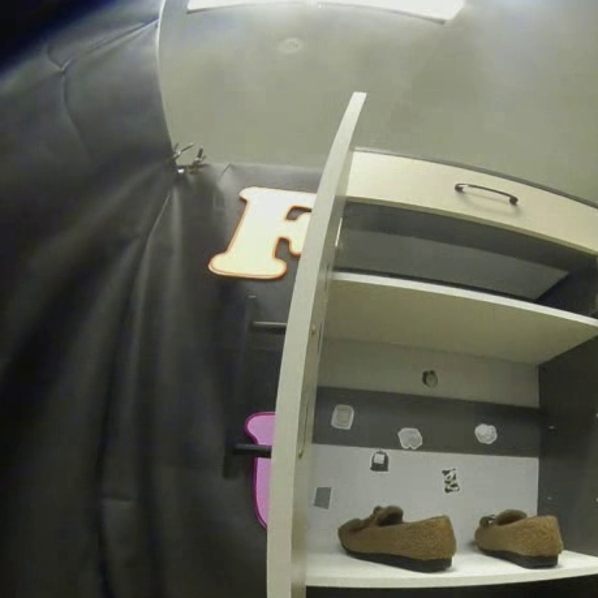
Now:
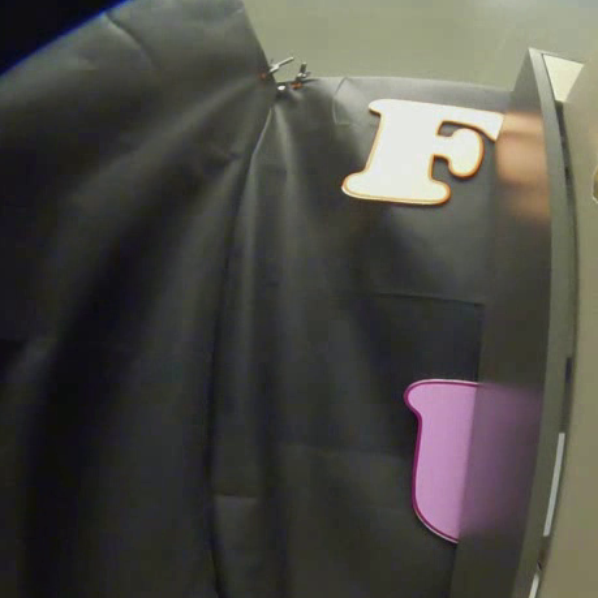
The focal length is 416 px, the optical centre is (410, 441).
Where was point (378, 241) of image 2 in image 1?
[232, 309]
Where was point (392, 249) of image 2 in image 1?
[241, 315]
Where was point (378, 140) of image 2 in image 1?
[241, 224]
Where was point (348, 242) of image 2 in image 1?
[211, 312]
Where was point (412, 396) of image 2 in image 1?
[251, 426]
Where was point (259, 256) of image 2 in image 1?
[147, 319]
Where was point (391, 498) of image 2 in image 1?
[236, 509]
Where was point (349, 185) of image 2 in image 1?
[214, 264]
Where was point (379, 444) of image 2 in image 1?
[226, 469]
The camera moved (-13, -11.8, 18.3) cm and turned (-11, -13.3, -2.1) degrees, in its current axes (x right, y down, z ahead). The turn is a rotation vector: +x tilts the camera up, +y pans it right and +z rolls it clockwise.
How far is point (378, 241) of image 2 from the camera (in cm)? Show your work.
In image 1: (232, 309)
Lens distortion: too large to triangulate
Depth by eye: about 58.6 cm
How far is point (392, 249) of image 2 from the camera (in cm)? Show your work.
In image 1: (241, 315)
Lens distortion: too large to triangulate
Depth by eye: about 58.9 cm
